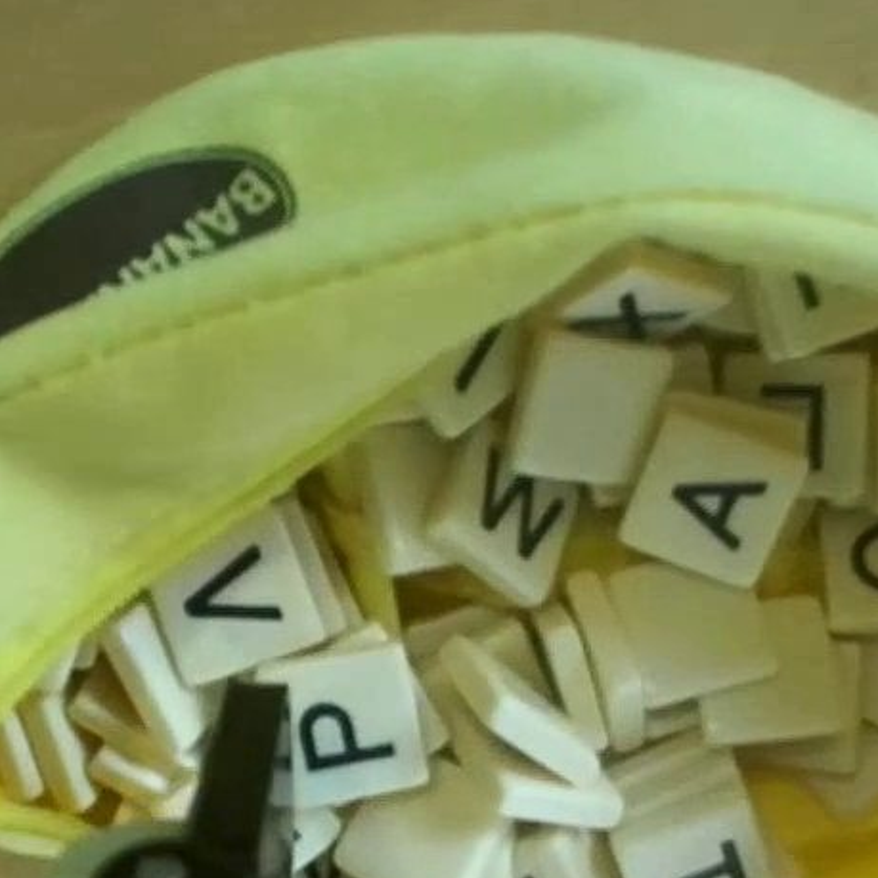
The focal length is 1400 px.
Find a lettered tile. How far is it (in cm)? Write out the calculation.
Pixel: (502, 517)
Edges: (469, 571), (531, 479)
Size in pixels = √((531 - 469)² + (571 - 479)²) = 111 px
Real size ≈ 1.5 cm
Distance = focal length × real size / size in pixels = 1400 × 1.5 / 111 = 18.9 cm
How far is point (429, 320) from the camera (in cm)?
14.1
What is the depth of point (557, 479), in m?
0.177
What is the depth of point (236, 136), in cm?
15.9
